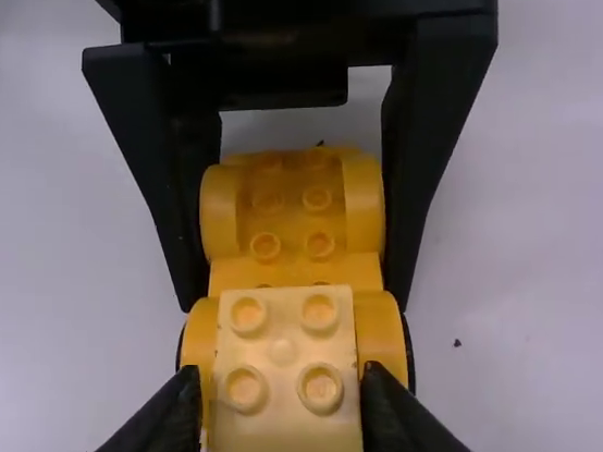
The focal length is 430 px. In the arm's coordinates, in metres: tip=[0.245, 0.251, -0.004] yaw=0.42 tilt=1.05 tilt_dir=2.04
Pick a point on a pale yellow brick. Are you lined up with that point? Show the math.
Pale yellow brick: pixel (284, 411)
Spot straight below the gripper: (283, 387)
Gap right in the picture ≈ 0.000 m
Gap up in the picture ≈ -0.005 m
Picture right, in the arm's axes = (cos(yaw), sin(yaw)) = (cos(0.42), sin(0.42)) = (0.913, 0.408)
Picture up, in the arm's axes = (-sin(yaw), cos(yaw)) = (-0.408, 0.913)
Move = gap right × picture right + gap up × picture up = 0.000 × (0.913, 0.408) + (-0.005) × (-0.408, 0.913) = (0.002, -0.005) m
Goal = tip + move = (0.245, 0.251) + (0.002, -0.005) = (0.247, 0.246) m
Distance to move = √(0.002² + (-0.005)²) = 0.005 m
Lined up (within 0.02 m)? 0.005 < 0.02, so yes
